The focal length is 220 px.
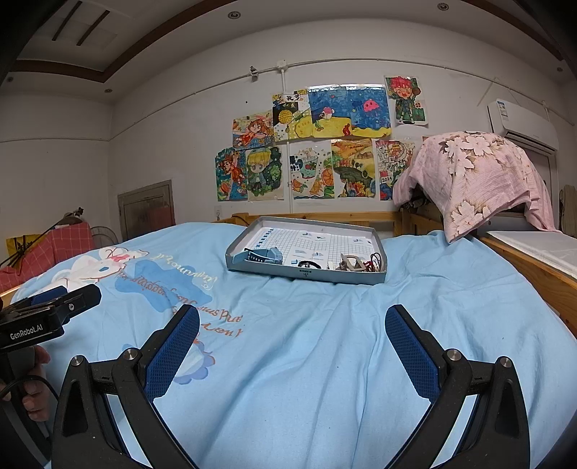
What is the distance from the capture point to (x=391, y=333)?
3.77 inches

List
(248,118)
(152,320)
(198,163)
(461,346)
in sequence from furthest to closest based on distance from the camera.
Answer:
1. (198,163)
2. (248,118)
3. (152,320)
4. (461,346)

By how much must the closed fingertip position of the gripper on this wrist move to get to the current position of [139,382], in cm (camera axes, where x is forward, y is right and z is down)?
(-8.0, -5.1, 0.9)

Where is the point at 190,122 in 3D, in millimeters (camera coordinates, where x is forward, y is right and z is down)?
(1464, -808, -971)

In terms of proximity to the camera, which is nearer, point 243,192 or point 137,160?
point 243,192

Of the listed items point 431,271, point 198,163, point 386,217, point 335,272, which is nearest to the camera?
point 431,271

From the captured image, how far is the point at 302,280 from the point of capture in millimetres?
456

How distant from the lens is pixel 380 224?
1260mm

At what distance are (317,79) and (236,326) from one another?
1.506 metres

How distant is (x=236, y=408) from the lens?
0.150m

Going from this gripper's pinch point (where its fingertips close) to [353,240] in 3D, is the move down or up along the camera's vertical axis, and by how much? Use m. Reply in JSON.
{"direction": "up", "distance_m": 0.045}

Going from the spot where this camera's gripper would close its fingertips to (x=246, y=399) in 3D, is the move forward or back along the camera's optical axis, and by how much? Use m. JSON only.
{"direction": "forward", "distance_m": 0.032}

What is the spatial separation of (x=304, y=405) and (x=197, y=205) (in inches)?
66.06

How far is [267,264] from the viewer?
0.451m

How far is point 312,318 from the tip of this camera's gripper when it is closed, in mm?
200

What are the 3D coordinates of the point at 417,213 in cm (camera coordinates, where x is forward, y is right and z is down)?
(101.0, 65.3, -15.8)

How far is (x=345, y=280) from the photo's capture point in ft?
1.414

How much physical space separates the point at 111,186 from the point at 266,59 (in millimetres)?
2132

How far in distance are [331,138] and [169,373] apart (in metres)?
1.403

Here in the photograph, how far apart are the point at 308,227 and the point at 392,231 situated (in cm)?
80.9

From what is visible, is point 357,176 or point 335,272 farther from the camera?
point 357,176

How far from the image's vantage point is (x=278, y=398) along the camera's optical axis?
6.52 inches

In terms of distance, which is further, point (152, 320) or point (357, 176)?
point (357, 176)

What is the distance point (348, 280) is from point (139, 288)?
1.330ft

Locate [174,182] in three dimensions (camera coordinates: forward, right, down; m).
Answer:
(1.616, -0.966, -0.508)

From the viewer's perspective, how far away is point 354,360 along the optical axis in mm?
218

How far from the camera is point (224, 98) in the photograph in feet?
4.435
